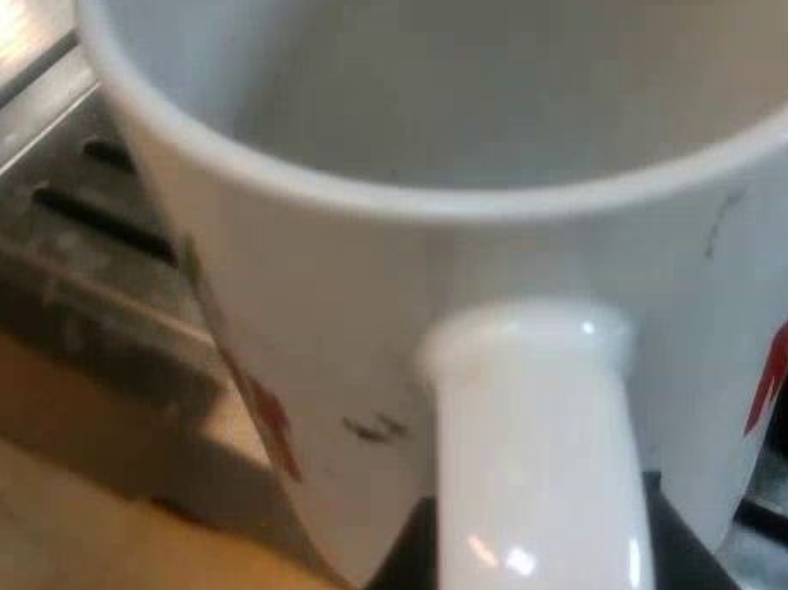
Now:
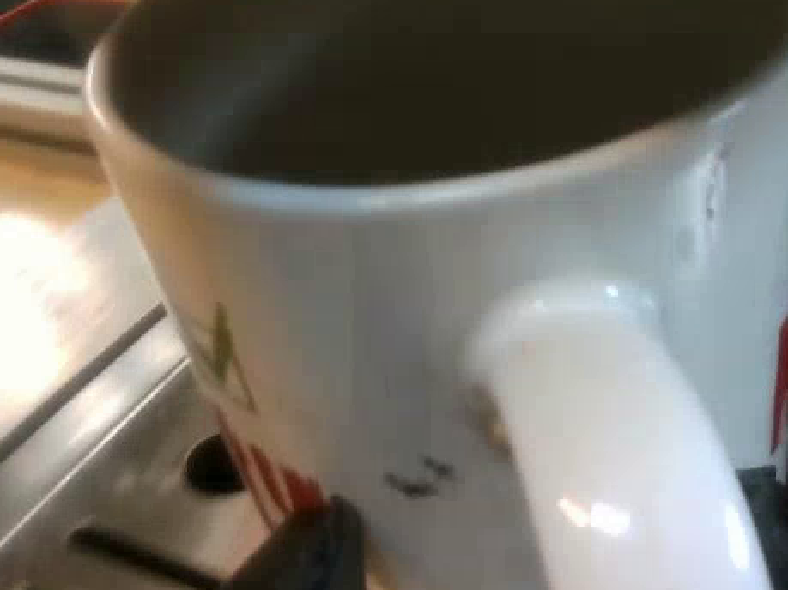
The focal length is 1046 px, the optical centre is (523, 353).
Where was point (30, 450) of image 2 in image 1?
[43, 79]
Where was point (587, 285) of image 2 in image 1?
moved
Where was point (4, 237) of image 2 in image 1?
out of view
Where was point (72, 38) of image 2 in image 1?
out of view
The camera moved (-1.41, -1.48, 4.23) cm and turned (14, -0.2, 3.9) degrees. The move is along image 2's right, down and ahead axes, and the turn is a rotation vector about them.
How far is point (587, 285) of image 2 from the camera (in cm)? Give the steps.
In image 1: it moved, so can't triangulate
Depth by eye ≈ 10.6 cm
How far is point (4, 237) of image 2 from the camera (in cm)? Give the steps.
In image 1: out of view, so can't triangulate
Depth by eye ≈ 36.9 cm
